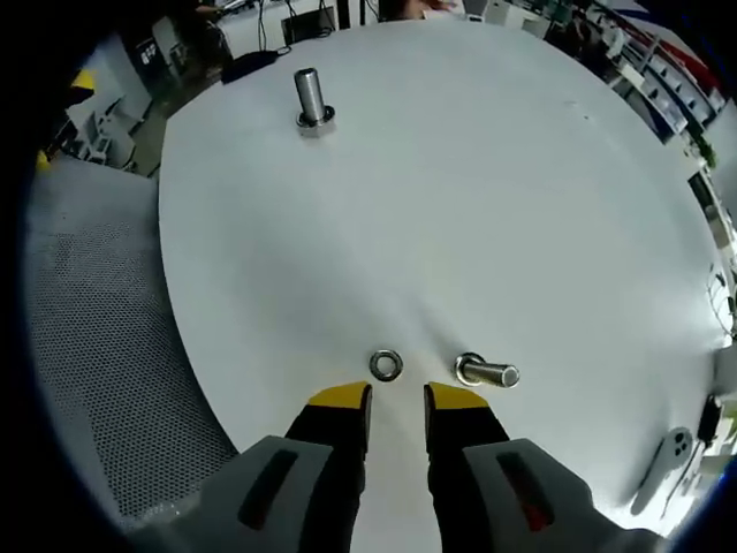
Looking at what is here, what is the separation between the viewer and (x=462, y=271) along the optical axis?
0.157 m

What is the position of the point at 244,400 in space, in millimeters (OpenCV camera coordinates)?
(-96, 84, 131)

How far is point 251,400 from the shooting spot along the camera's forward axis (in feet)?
0.431

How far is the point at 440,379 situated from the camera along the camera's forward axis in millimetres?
138

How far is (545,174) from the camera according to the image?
7.33 inches

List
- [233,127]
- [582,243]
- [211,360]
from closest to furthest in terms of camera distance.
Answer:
1. [211,360]
2. [582,243]
3. [233,127]

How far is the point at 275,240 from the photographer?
0.537 feet

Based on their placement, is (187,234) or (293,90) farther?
(293,90)

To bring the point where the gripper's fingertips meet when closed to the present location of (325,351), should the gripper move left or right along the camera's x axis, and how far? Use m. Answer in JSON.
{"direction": "left", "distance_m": 0.048}

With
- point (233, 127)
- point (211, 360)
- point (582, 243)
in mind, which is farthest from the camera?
point (233, 127)

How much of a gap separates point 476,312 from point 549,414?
10.2 centimetres

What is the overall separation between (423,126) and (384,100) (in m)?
0.060

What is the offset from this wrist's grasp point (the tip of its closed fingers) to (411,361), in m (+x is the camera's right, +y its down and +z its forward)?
(0.005, -0.004, 0.014)

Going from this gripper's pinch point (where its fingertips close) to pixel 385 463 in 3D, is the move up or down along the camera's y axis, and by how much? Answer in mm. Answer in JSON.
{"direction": "down", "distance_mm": 63}

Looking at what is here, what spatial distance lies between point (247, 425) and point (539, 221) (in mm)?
273

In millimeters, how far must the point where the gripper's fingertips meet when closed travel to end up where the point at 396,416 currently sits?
30

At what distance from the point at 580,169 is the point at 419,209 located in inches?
8.52

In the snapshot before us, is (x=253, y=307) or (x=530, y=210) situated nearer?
(x=253, y=307)

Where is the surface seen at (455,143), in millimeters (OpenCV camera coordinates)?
(64, -122, 192)

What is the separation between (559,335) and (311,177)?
0.229 m

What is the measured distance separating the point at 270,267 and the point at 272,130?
15.7cm

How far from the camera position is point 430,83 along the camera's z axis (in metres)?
0.226

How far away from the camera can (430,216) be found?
0.169 metres

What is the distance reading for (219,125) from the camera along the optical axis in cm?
21.4

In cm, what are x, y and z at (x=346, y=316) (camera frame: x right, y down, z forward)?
(-2.4, 2.4, 14.9)

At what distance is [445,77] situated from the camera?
233mm

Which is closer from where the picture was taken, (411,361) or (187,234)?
(411,361)
